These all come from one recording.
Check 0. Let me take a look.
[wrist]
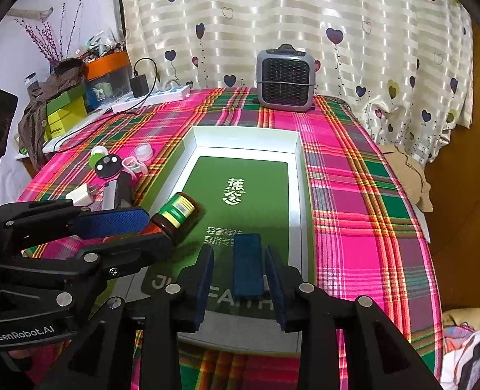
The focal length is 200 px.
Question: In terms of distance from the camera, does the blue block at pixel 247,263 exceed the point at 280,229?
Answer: No

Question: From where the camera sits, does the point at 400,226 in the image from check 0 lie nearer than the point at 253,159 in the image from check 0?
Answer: Yes

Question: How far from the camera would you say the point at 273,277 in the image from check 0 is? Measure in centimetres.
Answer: 9

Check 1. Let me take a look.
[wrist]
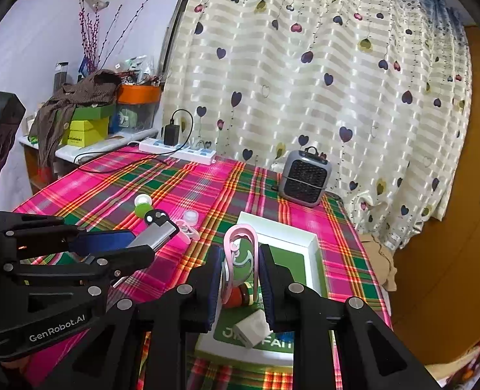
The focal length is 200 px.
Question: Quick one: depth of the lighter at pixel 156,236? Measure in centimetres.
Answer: 15

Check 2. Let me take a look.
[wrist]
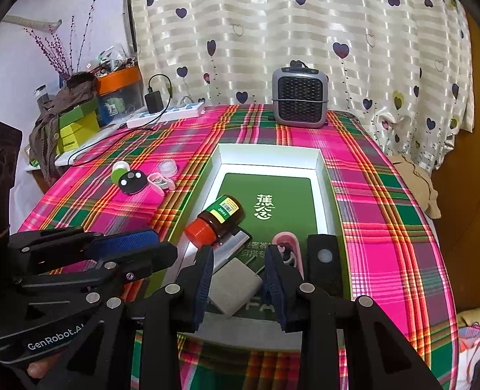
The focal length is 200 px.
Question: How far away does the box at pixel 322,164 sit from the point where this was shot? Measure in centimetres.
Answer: 24

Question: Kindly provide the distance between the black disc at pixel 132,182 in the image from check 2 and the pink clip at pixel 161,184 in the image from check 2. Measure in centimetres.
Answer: 5

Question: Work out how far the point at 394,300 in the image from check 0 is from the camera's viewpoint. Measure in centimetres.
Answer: 12

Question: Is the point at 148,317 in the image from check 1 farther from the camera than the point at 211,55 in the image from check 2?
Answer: No

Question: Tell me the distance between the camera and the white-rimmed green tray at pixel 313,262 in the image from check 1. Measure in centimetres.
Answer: 31

